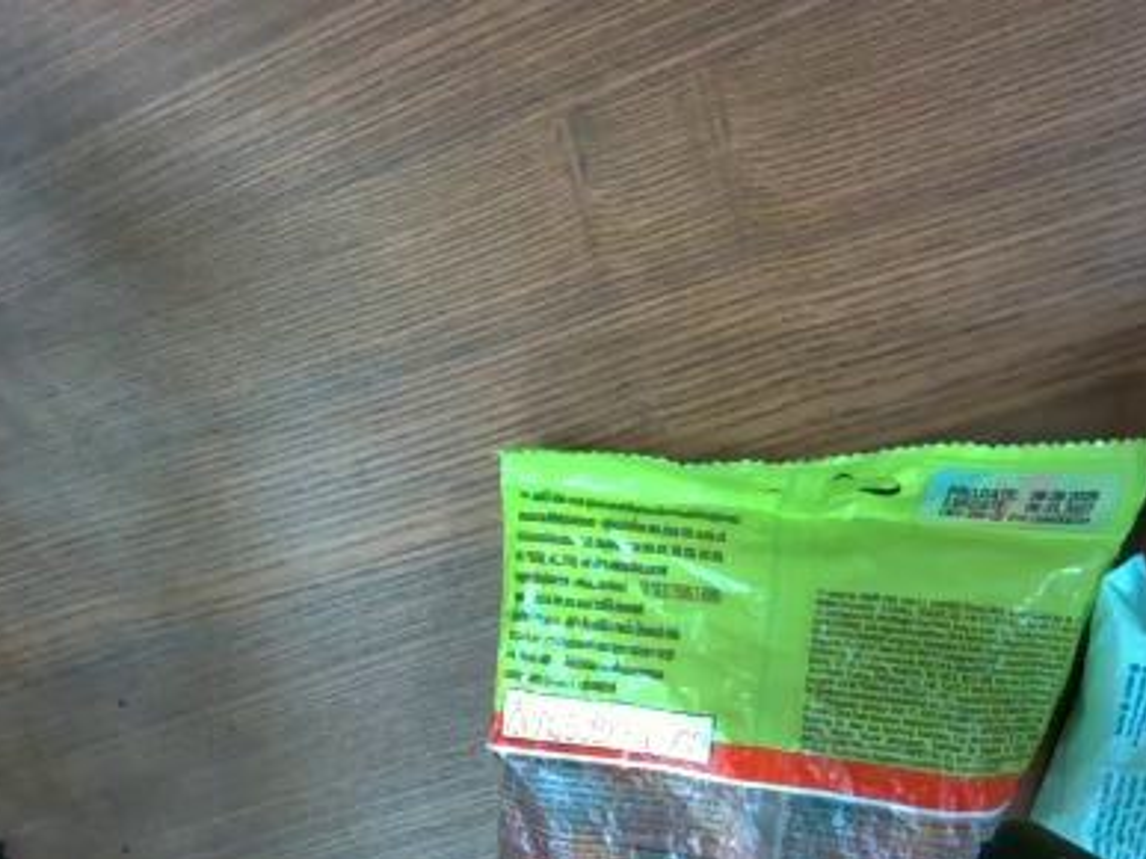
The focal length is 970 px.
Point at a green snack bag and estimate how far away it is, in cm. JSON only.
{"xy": [798, 623], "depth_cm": 22.0}
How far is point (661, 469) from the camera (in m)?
0.224
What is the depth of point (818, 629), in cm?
21.9
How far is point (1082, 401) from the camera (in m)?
0.232
